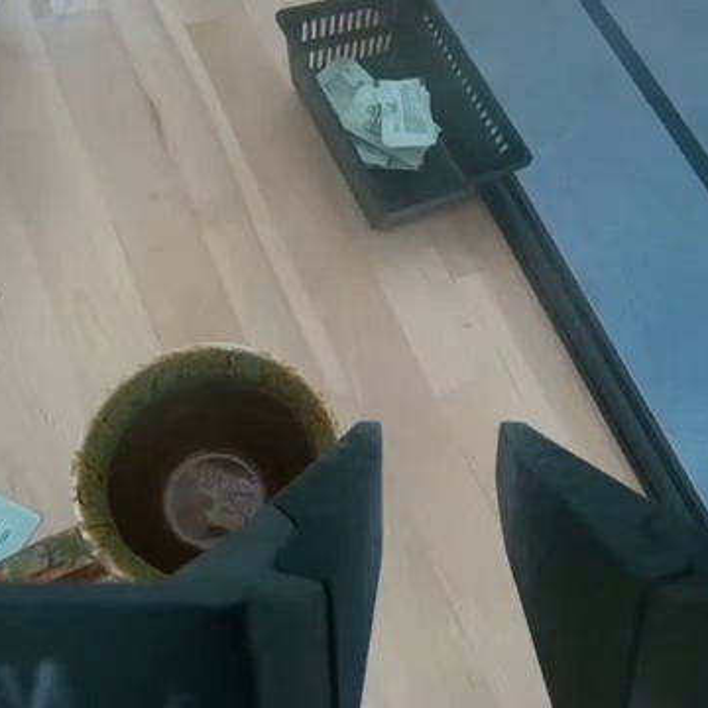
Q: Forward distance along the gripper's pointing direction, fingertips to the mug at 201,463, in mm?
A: About 199 mm along the axis.
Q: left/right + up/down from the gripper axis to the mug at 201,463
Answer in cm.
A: The gripper should go 9.8 cm to the left and 12.1 cm down.
